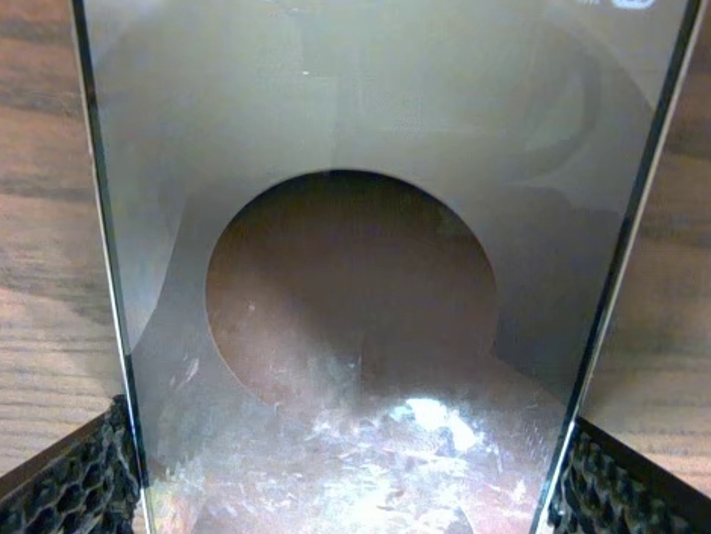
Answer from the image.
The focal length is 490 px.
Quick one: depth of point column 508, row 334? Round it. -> Roughly 8cm.
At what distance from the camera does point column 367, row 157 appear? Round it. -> That's 7cm.
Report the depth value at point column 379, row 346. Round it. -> The camera is 9cm from point column 379, row 346.
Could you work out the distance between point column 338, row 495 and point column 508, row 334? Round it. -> 5cm or so.
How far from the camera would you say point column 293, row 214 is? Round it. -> It's 8cm away.
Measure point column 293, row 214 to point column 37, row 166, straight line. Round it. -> About 4cm, straight-line.
